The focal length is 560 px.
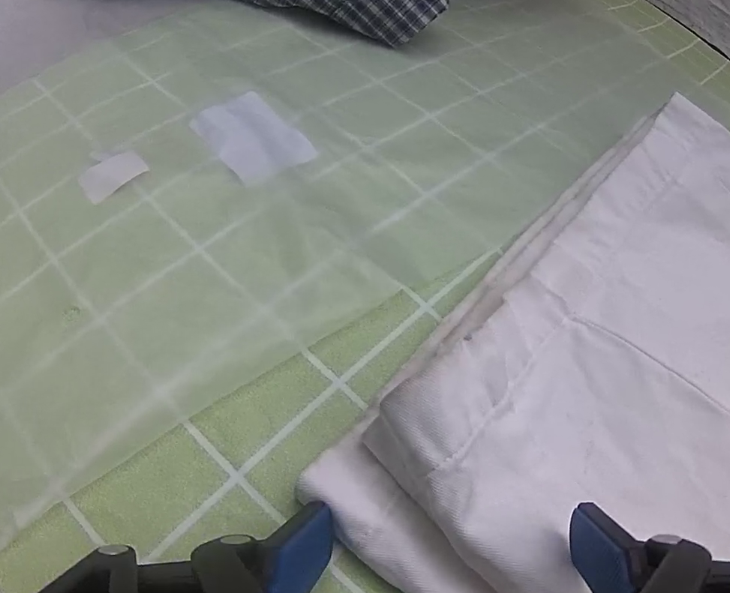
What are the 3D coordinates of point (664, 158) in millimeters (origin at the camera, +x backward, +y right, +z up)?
(-259, 153, 78)

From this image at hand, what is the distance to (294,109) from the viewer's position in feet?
0.874

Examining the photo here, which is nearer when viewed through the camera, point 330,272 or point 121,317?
point 121,317

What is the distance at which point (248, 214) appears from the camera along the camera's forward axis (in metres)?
0.223

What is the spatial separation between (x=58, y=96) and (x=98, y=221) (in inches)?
4.13

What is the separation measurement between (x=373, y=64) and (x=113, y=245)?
0.582 ft

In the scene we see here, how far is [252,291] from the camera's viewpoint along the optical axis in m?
0.203

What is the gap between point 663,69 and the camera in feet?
1.296

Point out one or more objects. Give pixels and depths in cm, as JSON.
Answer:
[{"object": "green grid mat", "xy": [242, 437], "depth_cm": 17.1}, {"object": "translucent white sheet", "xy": [77, 175], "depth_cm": 22.3}]

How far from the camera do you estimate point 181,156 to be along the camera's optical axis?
237 mm

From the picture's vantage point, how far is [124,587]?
0.252 ft

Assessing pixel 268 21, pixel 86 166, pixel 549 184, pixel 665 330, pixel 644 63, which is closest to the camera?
pixel 665 330

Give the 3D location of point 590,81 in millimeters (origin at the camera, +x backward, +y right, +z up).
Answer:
(-344, 148, 154)

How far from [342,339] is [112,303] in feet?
0.283

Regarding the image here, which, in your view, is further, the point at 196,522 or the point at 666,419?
the point at 666,419

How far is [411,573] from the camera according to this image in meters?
0.143

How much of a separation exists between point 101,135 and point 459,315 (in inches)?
7.33

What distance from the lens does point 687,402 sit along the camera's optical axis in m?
0.187
